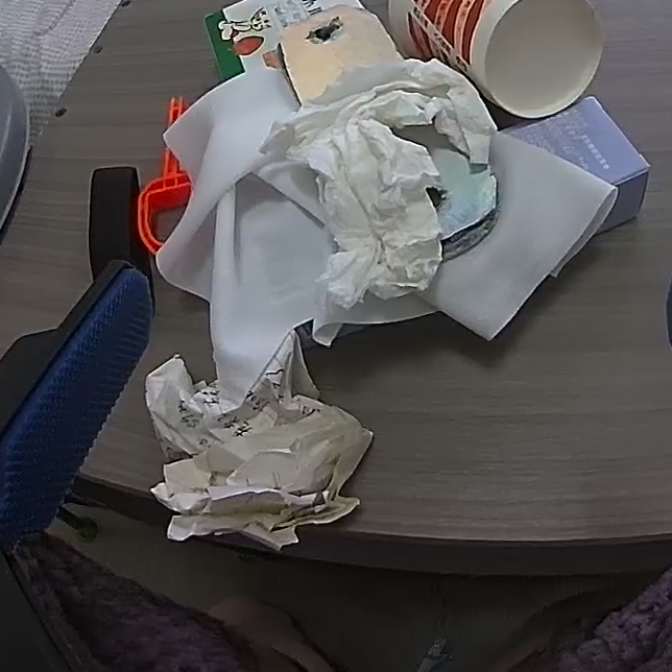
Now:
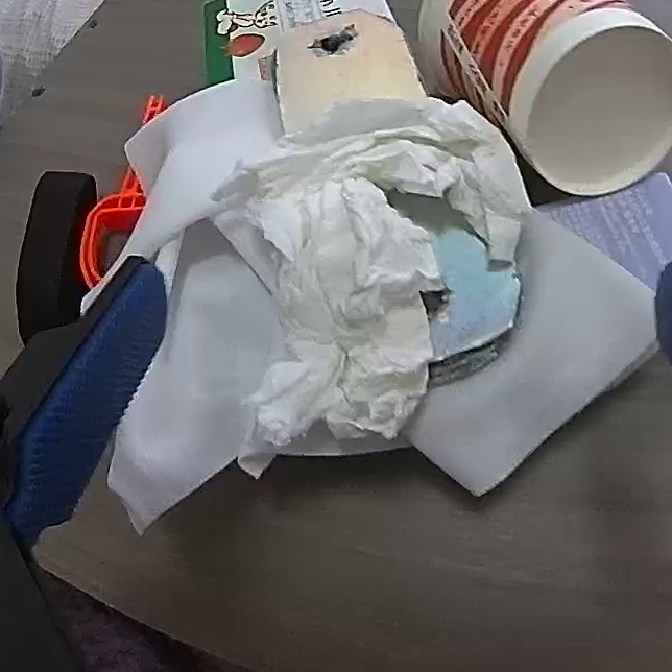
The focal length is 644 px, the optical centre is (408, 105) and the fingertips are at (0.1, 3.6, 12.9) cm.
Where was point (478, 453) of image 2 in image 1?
[486, 304]
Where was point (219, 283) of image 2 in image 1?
[269, 219]
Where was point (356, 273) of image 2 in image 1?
[382, 177]
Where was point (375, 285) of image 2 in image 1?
[396, 184]
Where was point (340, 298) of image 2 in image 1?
[372, 199]
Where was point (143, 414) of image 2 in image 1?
[227, 320]
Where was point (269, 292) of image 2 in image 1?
[311, 215]
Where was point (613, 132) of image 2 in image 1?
[548, 69]
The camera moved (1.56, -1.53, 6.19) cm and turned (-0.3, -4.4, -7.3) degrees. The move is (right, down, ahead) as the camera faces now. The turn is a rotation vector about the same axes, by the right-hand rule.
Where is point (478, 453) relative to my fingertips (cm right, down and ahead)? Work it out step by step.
Same point in image 1: (486, 304)
Lens distortion: too large to triangulate
Depth by eye ~ 13.6 cm
Right of the camera ~ 1.7 cm
Down from the camera ~ 8.3 cm
Offset = (right, down, depth) - fingertips = (1.7, 8.3, 13.6) - (0.1, 3.6, 12.9) = (1.6, 4.7, 0.7) cm
Would the fingertips close on that exact spot? no
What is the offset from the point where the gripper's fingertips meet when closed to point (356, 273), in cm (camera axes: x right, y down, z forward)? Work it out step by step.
Same point in image 1: (382, 177)
Lens distortion: small
With the camera's turn undone = (382, 177) rotated by (0.3, 4.4, 7.3) degrees = (423, 173)
Parallax in y = 173 - 273 = -100 px
Pixels from centre = 173 - 105 = 68 px
Depth = (focal length * move down - pixels from centre * move ahead) / parallax = (644 * (-1.53) - 68 * 6.19) / (-100) = (-985.32 - 420.92) / (-100) = -1406.24 / (-100) = 14.1 cm
Right of the camera = (x - centre x) * depth / focal length = (356 - 408) * 14.1 / 644 = -1.1 cm
Down from the camera = (y - centre y) * depth / focal length = (273 - 105) * 14.1 / 644 = 3.7 cm
Offset = (right, down, depth) - fingertips = (-1.1, 3.7, 14.1) - (0.1, 3.6, 12.9) = (-1.2, 0.1, 1.2) cm
Would the fingertips close on that exact spot? maybe
